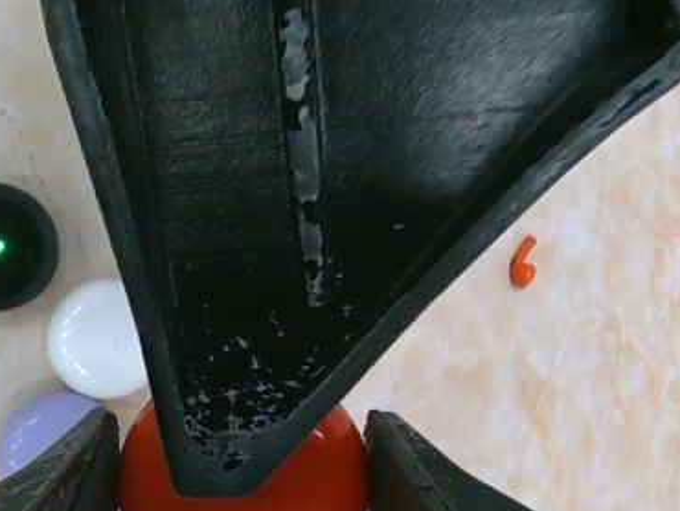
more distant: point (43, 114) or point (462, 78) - Point (43, 114)
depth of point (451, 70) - 8 cm
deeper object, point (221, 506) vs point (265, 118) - Point (221, 506)
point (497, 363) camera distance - 44 cm
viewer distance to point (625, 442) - 52 cm
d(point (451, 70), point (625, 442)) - 50 cm
